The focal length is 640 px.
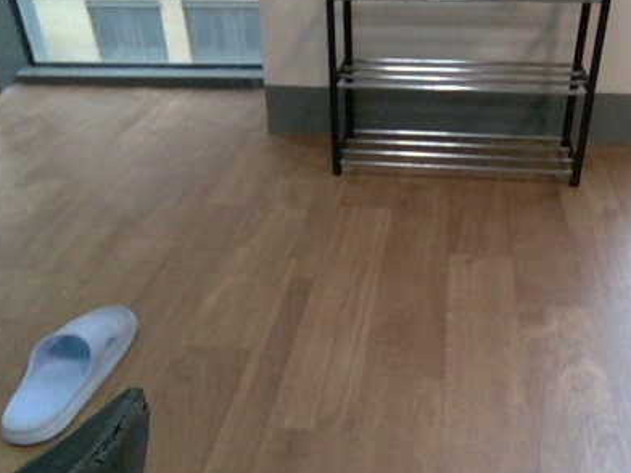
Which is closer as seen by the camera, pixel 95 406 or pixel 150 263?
pixel 95 406

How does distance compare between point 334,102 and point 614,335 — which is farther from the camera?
point 334,102

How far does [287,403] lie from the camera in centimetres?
81.4

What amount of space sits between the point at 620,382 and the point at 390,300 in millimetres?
352

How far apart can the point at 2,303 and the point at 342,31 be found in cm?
91.5

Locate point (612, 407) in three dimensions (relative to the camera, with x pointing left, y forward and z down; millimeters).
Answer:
(-375, 773, 217)

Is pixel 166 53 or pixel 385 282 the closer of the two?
pixel 385 282

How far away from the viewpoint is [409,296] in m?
1.001

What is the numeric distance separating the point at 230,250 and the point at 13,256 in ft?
1.222

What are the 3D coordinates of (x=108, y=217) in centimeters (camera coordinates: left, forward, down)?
(39.1, 125.2, -3.4)

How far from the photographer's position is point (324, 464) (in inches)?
28.65

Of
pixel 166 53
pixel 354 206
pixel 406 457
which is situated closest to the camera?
pixel 406 457

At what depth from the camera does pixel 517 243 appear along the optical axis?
1.138 meters

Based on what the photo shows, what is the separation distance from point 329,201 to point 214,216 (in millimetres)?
225

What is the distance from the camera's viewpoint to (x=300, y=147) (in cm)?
154.0

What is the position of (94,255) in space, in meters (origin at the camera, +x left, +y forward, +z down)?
(0.381, 1.138, 0.033)

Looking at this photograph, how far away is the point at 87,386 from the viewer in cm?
84.7

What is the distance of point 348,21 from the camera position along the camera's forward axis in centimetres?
145.4

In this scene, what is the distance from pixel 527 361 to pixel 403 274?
0.270 metres

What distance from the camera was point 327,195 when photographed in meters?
1.318

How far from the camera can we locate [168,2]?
1957mm

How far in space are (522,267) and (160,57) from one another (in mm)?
1410

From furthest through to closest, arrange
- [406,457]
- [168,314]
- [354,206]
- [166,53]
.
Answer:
[166,53]
[354,206]
[168,314]
[406,457]
